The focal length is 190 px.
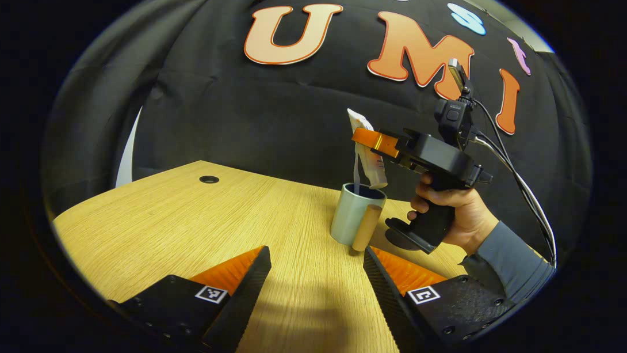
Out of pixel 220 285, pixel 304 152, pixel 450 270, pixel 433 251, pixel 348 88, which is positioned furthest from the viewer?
pixel 304 152

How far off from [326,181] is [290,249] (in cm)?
32.4

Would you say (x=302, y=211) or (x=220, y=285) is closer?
(x=220, y=285)

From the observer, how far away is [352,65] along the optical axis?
0.426 metres

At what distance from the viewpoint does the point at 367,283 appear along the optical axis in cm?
22.7

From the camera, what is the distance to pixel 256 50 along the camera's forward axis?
1.392ft

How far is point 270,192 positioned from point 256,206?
0.089 meters

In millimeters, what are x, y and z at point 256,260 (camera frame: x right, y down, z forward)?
(-43, 73, 122)

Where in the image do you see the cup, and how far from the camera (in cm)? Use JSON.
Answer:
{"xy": [355, 216], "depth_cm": 29.5}

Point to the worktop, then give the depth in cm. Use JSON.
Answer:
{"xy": [187, 222], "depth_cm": 27.5}

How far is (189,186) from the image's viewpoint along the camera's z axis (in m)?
0.405

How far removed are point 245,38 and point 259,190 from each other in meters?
0.563

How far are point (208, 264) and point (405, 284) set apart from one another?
9.72 inches

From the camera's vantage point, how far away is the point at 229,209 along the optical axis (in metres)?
0.362

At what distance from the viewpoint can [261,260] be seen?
128 mm

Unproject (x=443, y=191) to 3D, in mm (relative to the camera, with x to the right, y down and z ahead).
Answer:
(145, 21, 168)

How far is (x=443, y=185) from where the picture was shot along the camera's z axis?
172 millimetres

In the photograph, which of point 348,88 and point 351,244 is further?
point 348,88

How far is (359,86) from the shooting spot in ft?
1.481
